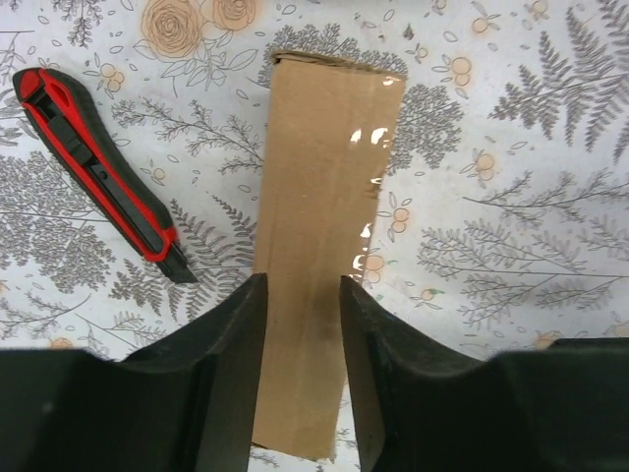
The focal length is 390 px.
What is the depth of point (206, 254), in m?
0.268
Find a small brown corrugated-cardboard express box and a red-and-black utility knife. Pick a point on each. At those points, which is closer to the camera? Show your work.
Small brown corrugated-cardboard express box: at (335, 107), depth ≈ 15.0 cm
Red-and-black utility knife: at (57, 103), depth ≈ 23.7 cm
Comparison: 15.0 < 23.7
Closer to the camera: small brown corrugated-cardboard express box
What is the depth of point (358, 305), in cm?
10.9
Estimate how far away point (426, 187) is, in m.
0.247
